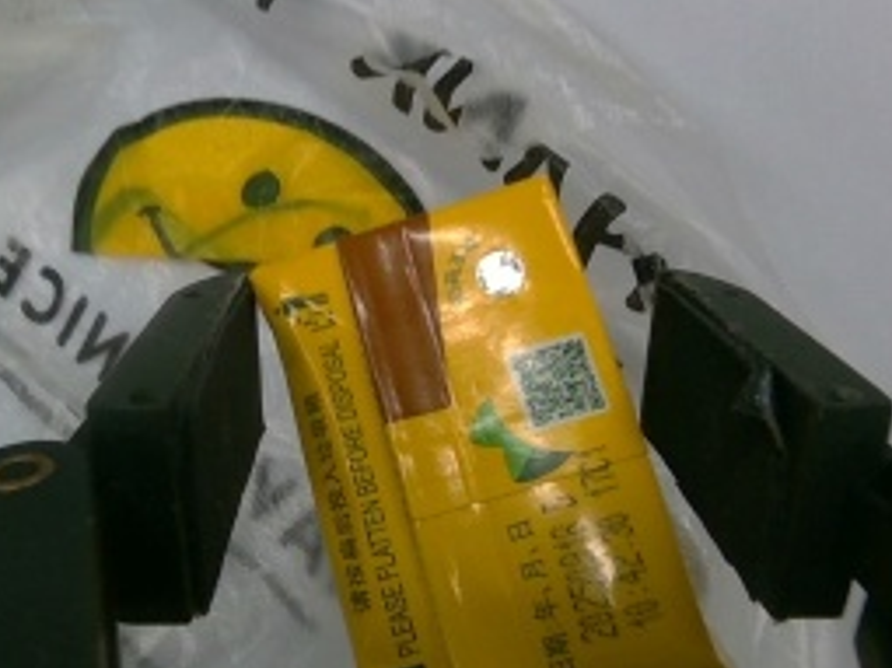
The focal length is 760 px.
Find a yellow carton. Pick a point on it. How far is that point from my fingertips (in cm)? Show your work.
Where the fingertips would meet: at (471, 348), depth ≈ 11.2 cm
Yellow carton: at (519, 603), depth ≈ 9.1 cm
Forward = object depth - fingertip depth = 9.1 - 11.2 = -2.1 cm
Right of the fingertips ≈ 0.4 cm
Down from the fingertips ≈ 2.9 cm
Straight-line distance = √(forward² + right² + down²) = √((-2.1)² + 0.4² + 2.9²) = 3.6 cm
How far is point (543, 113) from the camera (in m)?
0.213
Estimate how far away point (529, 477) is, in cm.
9.4
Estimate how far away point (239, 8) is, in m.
0.228
